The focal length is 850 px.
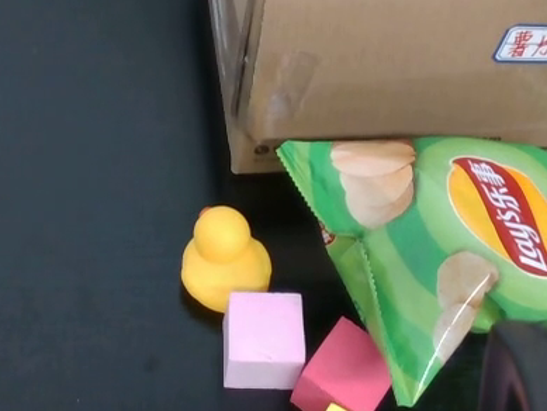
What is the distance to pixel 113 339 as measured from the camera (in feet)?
1.410

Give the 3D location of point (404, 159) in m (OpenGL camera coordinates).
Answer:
(0.063, 0.022, -0.414)

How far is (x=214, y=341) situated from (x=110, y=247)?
0.258ft

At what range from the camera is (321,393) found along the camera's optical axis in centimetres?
40.3

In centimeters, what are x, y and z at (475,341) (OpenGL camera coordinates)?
(10.7, -7.2, -46.4)

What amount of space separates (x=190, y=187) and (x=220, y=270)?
0.233 ft

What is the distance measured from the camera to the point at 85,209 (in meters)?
0.473

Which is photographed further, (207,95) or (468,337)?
(207,95)

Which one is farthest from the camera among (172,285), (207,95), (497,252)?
(207,95)

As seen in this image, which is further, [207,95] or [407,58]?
[207,95]

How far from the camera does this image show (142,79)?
533 millimetres

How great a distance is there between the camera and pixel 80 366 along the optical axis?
420mm

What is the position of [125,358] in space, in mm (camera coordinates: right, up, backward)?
(-74, -76, -425)

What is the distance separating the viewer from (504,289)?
378mm

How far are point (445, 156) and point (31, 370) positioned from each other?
22.8 centimetres

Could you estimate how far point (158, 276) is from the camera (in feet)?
1.490

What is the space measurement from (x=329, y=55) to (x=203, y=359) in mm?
164

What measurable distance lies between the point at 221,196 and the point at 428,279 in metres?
0.150

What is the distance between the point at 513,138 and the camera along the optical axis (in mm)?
502

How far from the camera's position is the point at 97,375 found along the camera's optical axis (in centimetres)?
41.8

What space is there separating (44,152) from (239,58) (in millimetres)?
141

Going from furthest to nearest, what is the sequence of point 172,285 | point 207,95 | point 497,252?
point 207,95
point 172,285
point 497,252

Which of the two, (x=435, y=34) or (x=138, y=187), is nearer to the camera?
(x=435, y=34)
